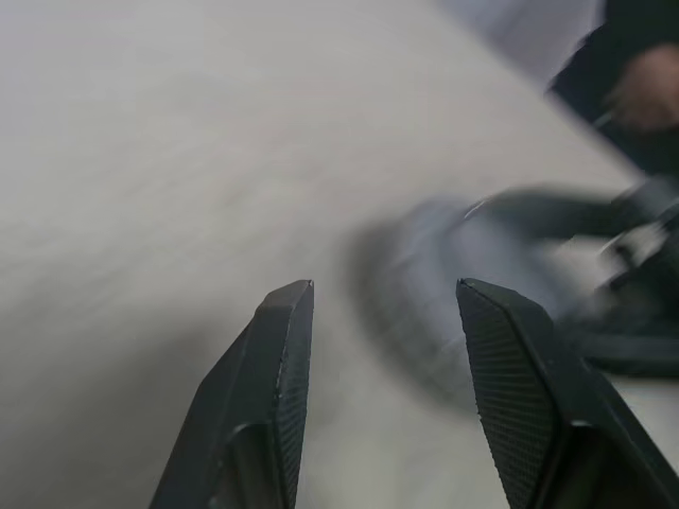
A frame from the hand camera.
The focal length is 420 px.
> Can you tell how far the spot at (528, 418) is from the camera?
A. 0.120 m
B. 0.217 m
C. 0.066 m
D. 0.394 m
C
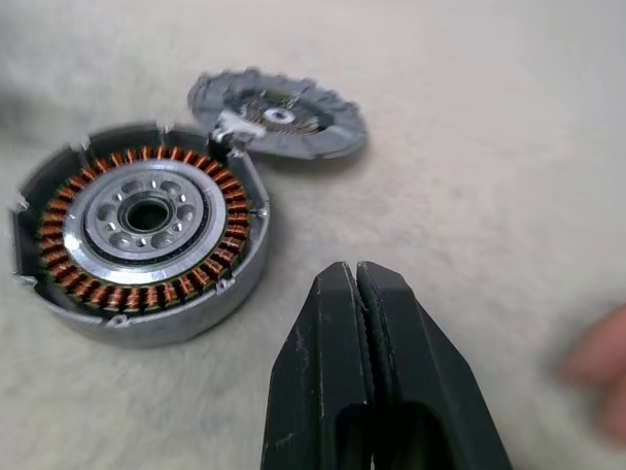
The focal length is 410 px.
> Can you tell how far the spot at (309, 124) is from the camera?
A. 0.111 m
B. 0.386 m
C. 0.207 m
C
